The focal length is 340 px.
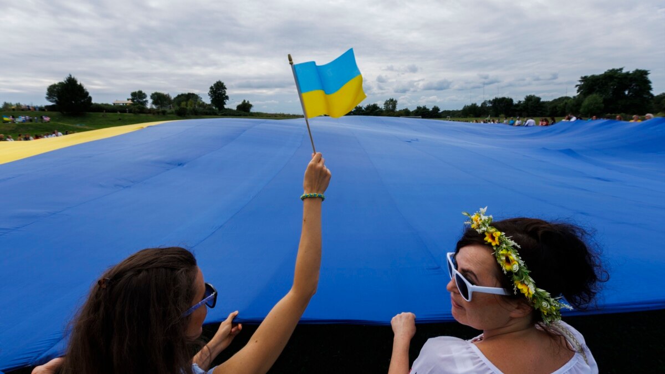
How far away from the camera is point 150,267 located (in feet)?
3.06

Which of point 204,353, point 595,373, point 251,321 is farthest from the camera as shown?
point 251,321

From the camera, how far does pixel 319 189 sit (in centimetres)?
118

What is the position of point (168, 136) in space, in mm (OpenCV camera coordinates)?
(-2753, -848, 5688)

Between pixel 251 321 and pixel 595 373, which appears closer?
pixel 595 373

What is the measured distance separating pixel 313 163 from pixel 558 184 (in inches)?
186

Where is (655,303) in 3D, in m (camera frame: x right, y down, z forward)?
(2.24, 0.81, 2.34)

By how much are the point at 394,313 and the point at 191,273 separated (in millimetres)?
1626

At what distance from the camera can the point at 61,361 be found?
1.07 metres

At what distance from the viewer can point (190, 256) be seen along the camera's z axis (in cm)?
108

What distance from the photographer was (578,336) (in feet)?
3.87

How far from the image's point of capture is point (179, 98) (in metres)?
68.4

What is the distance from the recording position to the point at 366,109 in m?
24.8

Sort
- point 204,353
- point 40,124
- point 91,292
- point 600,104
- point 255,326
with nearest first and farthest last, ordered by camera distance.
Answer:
1. point 91,292
2. point 204,353
3. point 255,326
4. point 40,124
5. point 600,104

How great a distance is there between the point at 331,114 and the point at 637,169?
21.5ft

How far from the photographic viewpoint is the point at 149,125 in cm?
746

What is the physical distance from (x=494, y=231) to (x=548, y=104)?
230 ft

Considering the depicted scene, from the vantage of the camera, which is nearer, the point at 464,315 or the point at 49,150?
the point at 464,315

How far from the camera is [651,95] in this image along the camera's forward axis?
45.5 metres

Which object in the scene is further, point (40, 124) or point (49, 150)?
point (40, 124)

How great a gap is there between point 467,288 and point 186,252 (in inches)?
37.6

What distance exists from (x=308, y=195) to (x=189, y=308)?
1.63ft

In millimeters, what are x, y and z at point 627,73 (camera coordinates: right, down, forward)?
(39640, -15215, 45531)
